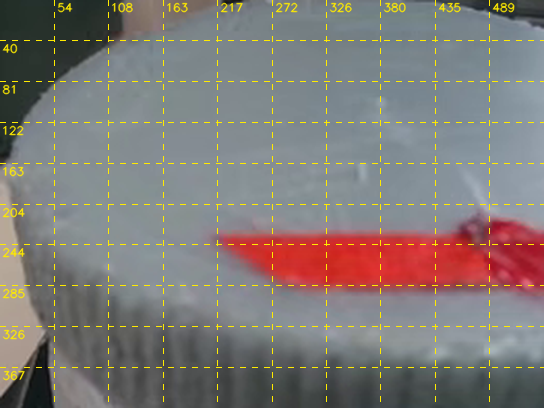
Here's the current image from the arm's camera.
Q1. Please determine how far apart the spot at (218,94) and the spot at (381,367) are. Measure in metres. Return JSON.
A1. {"answer_m": 0.023}

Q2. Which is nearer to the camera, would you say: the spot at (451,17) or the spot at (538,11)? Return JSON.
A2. {"answer": "spot at (451,17)"}

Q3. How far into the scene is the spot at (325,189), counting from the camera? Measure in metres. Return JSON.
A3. {"answer_m": 0.055}

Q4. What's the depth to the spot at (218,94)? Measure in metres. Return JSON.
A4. {"answer_m": 0.060}

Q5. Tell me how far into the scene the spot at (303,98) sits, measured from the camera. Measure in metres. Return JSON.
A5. {"answer_m": 0.060}

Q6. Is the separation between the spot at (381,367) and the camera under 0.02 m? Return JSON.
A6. {"answer": false}

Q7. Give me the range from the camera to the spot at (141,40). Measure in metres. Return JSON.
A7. {"answer_m": 0.066}

